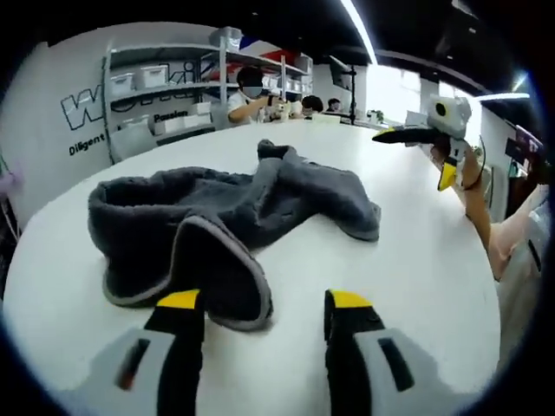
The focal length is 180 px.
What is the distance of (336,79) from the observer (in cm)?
145.8

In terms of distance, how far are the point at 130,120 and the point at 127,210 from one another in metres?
2.336

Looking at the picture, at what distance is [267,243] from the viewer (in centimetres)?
20.0

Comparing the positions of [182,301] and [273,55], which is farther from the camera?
[273,55]

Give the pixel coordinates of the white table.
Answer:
[416, 286]

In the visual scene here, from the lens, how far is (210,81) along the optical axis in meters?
2.180

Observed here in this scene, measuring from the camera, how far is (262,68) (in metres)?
2.847

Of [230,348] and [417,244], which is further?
[417,244]

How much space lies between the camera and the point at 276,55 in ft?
10.069

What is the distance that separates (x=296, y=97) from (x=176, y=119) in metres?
3.084

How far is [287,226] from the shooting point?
0.702 feet

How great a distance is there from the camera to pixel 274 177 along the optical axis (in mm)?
245

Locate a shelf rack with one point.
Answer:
[165, 82]

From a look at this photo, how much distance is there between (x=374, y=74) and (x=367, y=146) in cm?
530.2

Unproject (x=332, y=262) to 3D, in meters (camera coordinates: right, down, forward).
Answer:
(0.061, 0.055, 0.176)

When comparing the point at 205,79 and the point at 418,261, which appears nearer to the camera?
the point at 418,261

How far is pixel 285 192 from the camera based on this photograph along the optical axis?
0.250m

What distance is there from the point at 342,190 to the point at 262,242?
12.1cm

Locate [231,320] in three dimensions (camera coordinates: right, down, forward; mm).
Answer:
(-32, 85, 118)
